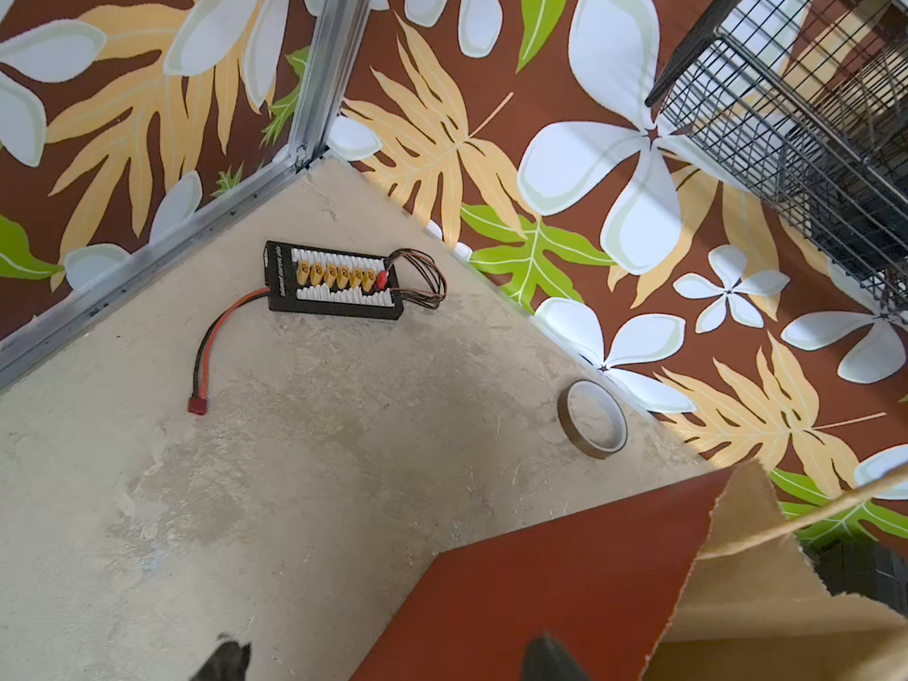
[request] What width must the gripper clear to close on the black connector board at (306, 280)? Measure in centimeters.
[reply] 6.9
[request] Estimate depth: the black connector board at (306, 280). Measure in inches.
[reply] 18.8
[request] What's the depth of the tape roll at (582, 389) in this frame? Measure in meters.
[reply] 0.581
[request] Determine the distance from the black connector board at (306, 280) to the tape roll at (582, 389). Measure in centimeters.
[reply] 34.1
